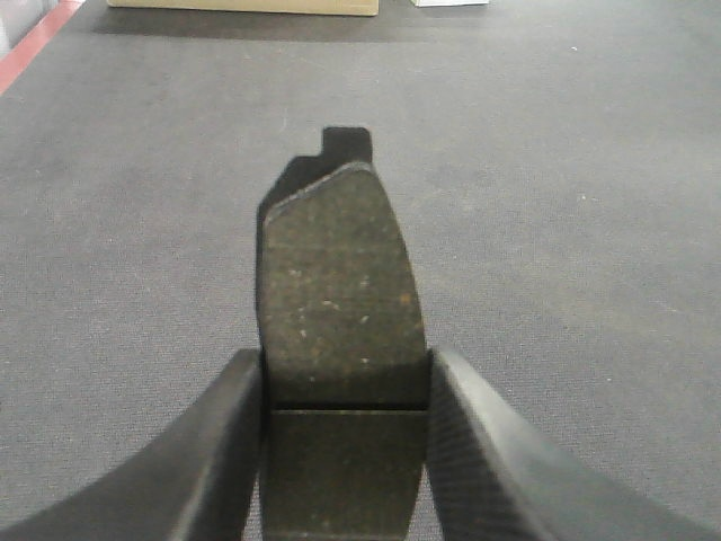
Looking at point <561, 248> and point <438, 477>, the camera sits closer to point <438, 477>.
The z-distance from the camera to point <103, 78> is 28.8 inches.
Point <561, 248> and point <103, 78> sit about 23.8 inches from each other.
Of the two, point <559, 324> and point <285, 459>, the farther is point <559, 324>.
